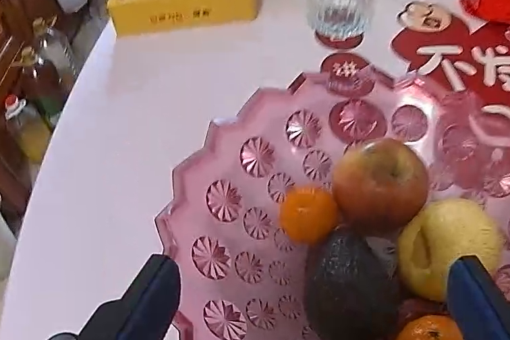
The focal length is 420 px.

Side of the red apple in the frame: right.
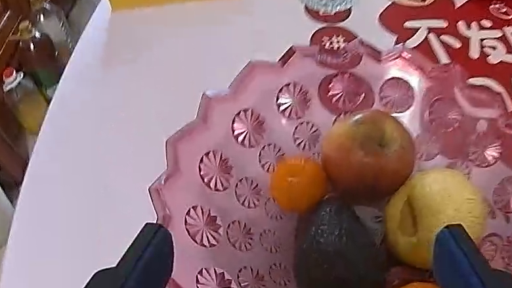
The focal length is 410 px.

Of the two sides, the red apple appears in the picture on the right.
